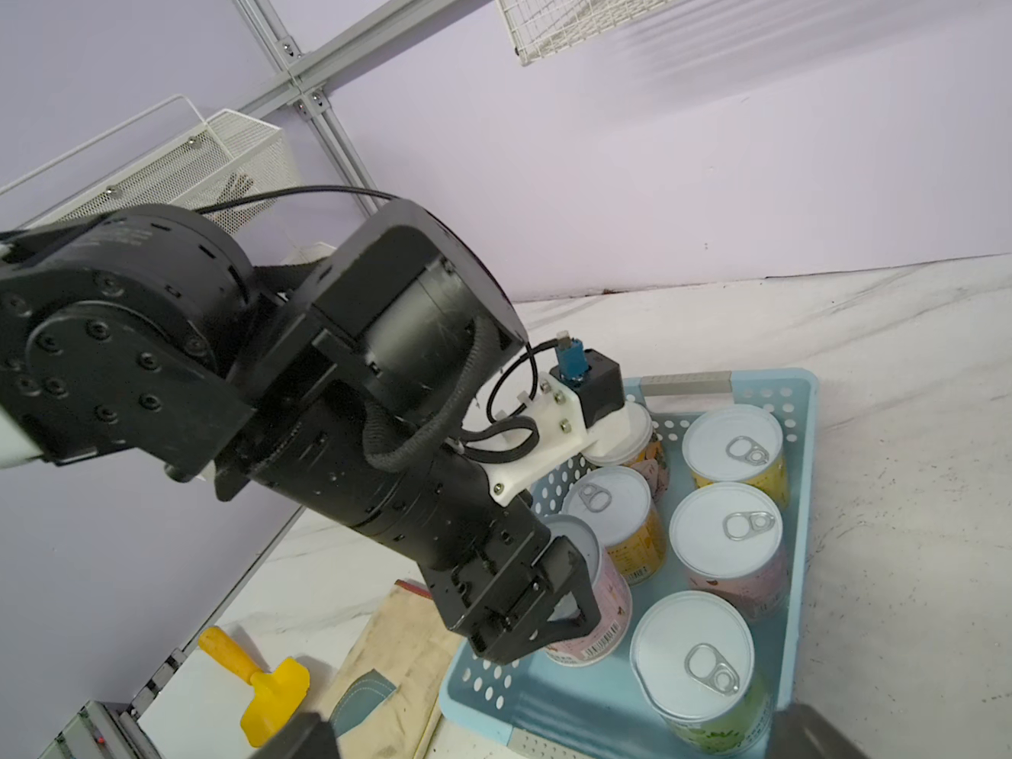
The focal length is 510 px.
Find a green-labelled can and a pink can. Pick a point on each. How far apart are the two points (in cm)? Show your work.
Green-labelled can: at (700, 680), depth ≈ 30.1 cm
Pink can: at (603, 641), depth ≈ 33.6 cm
Offset in the image plane ≈ 5.4 cm
Depth offset = 33.6 - 30.1 = 3.5 cm
Straight-line distance = sqrt(offset in the image plane^2 + depth offset^2) = sqrt(5.4^2 + 3.5^2) = 6.4 cm
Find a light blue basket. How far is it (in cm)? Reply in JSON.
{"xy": [578, 718], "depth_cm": 37.7}
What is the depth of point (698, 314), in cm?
63.3
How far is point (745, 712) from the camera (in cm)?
29.4
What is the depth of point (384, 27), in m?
0.623
